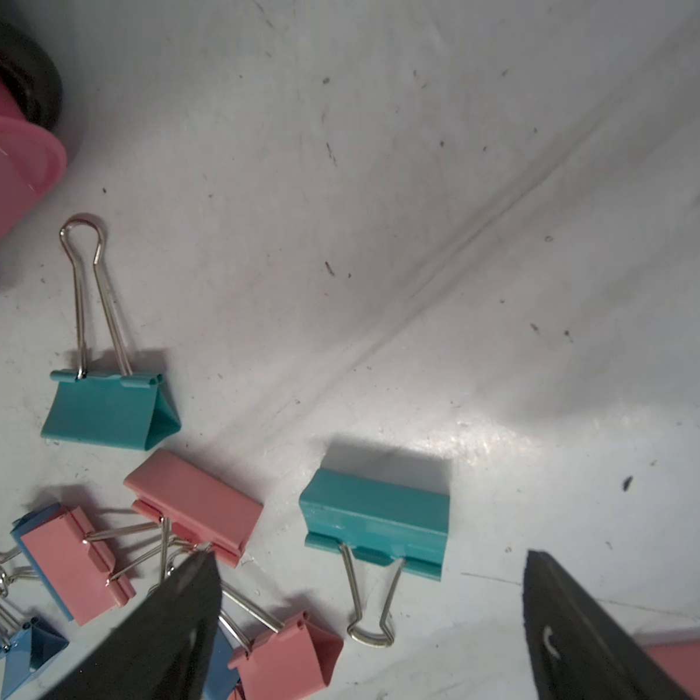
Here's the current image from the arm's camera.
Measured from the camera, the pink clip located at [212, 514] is 5.9 inches away.
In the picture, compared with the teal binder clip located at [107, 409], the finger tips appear lower.
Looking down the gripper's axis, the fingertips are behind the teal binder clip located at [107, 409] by 2.3 inches.
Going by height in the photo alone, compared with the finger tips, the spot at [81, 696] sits lower.
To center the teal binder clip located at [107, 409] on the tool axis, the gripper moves 4.0 inches left and 0.1 inches up.
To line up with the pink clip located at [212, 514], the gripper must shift left.
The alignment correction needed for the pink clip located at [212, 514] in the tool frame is 2.4 inches left and 1.2 inches down.
